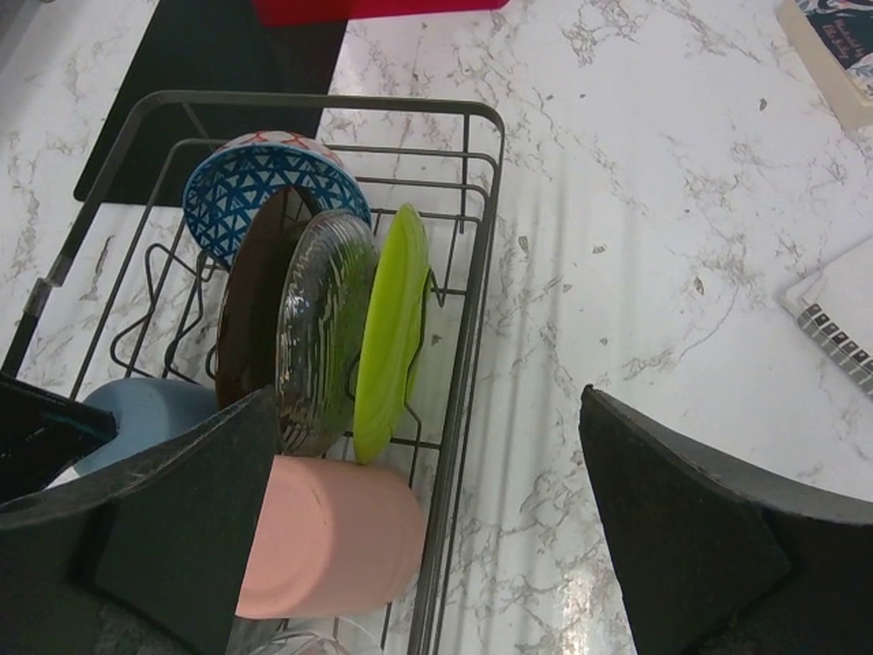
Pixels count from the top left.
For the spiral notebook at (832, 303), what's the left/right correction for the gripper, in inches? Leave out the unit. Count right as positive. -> 10.6
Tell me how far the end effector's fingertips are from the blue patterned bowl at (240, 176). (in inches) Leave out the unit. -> 9.4
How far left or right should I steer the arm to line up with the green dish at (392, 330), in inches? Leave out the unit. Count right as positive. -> -0.7
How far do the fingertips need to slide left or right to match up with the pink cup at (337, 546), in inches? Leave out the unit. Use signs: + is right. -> -1.4
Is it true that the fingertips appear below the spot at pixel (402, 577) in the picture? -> no
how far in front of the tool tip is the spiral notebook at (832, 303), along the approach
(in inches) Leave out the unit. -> 6.2
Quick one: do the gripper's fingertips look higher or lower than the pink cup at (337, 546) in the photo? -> higher
